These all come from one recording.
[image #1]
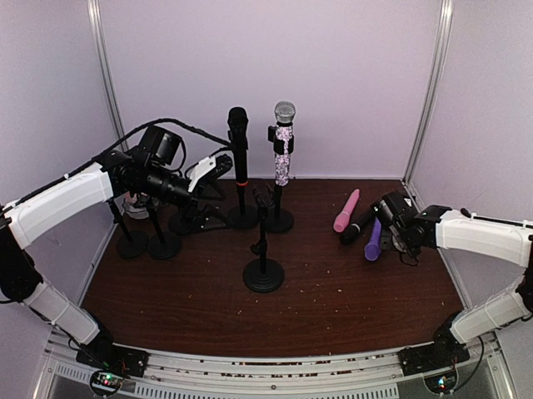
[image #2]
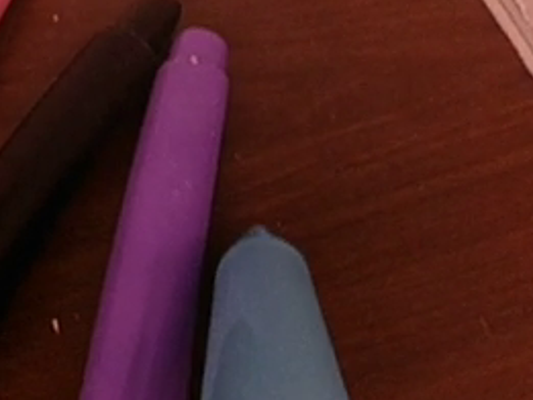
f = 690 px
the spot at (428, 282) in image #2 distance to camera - 10.7 inches
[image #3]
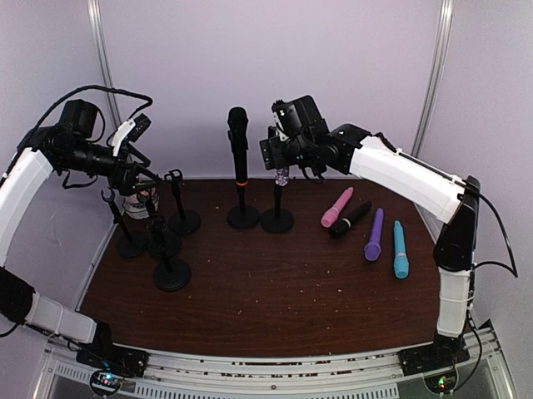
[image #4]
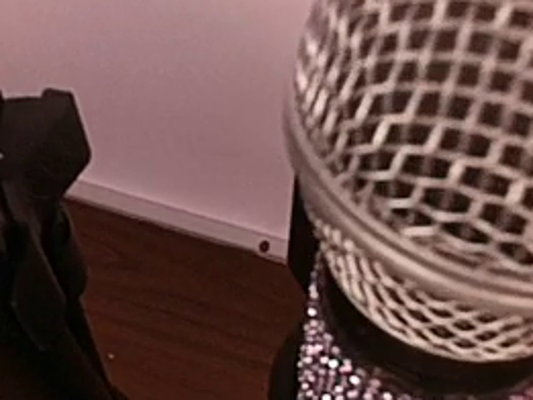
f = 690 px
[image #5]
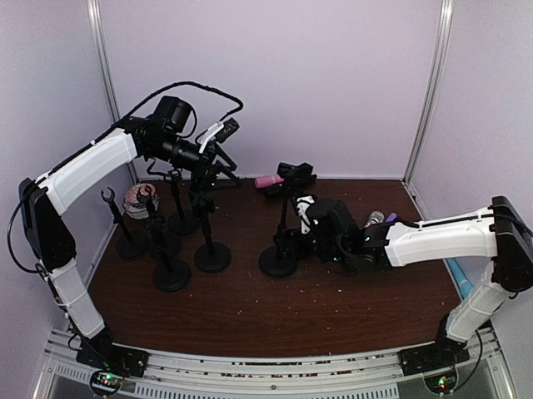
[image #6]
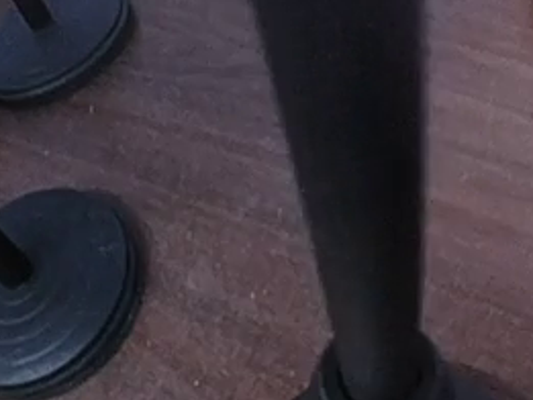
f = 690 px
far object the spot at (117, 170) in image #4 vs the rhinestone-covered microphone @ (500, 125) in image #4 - The spot at (117, 170) in image #4
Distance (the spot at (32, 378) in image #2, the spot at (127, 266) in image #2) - 2.3 inches
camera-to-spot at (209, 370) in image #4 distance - 19.6 inches
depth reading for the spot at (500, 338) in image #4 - 2.8 inches
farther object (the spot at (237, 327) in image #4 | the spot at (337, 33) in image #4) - The spot at (237, 327) in image #4
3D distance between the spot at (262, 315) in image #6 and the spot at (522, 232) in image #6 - 4.5 inches
